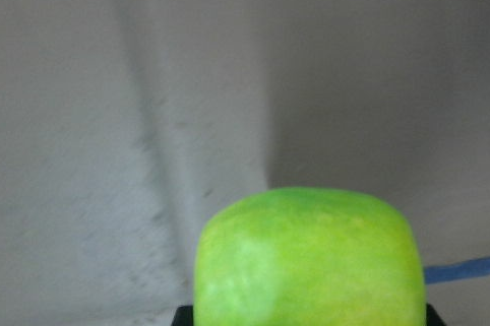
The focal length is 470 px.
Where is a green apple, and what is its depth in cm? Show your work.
Pixel: (310, 282)
Edge pixels: (194, 293), (424, 293)
Apparent span = 424 - 194 = 230 px
True span ≈ 6.7 cm
Distance = focal length × true span / apparent span = 470 × 6.7 / 230 = 13.7 cm
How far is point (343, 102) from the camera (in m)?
0.213
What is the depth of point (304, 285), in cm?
12.6
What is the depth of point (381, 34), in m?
0.206
